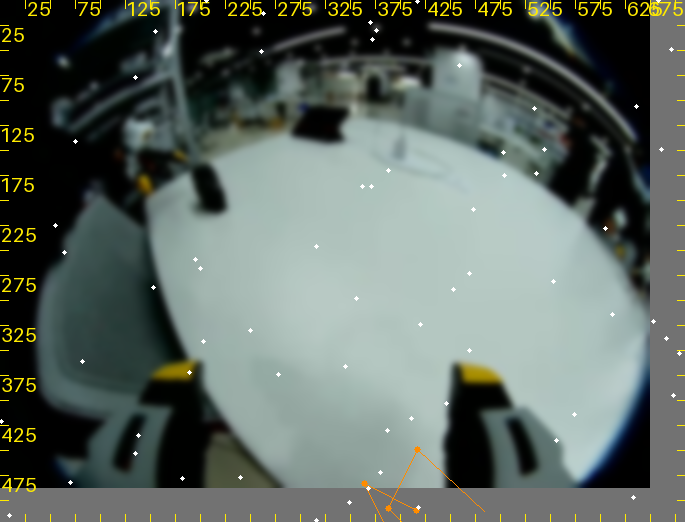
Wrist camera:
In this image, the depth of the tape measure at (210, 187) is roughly 34.5 cm.
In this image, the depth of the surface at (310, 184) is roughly 41.2 cm.
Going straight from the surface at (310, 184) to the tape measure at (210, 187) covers 19.6 cm.
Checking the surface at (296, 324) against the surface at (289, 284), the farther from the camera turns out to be the surface at (289, 284).
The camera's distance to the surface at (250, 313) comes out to 21.8 cm.
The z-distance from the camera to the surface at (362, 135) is 68.1 cm.
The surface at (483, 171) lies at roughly 51.4 cm from the camera.
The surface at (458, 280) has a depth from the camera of 23.9 cm.
